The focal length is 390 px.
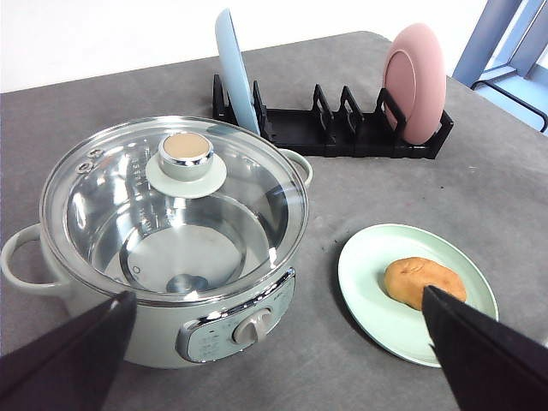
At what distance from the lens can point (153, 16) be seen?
729 millimetres

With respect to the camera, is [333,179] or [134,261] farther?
[333,179]

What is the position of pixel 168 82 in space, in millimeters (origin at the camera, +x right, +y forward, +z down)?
(-228, 763, -239)

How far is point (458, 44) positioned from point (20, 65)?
1.487 m

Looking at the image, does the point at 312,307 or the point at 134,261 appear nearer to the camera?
the point at 134,261

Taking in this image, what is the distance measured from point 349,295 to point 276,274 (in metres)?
0.178

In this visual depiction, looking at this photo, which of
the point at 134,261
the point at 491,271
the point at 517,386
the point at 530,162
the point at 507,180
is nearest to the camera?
the point at 517,386

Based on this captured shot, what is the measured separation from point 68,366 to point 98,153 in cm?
35.0

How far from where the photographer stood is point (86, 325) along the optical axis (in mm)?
100

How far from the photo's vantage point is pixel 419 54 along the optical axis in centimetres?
58.6

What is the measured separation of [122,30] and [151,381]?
61.1 cm

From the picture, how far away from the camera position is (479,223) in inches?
24.74

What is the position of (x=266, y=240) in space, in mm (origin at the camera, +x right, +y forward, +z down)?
(-22, 469, 43)

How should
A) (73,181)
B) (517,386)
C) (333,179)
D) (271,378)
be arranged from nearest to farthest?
(517,386) → (73,181) → (271,378) → (333,179)

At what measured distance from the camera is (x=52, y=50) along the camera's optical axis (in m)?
0.659

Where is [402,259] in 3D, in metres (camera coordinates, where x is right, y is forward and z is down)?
(0.151, 0.499, 0.069)

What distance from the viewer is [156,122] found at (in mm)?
437

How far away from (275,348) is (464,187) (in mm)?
457

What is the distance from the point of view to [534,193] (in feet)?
2.325

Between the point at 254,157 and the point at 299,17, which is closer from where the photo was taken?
the point at 254,157

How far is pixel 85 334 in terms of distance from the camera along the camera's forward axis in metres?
0.096

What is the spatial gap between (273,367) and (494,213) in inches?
18.18

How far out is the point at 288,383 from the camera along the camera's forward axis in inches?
15.86
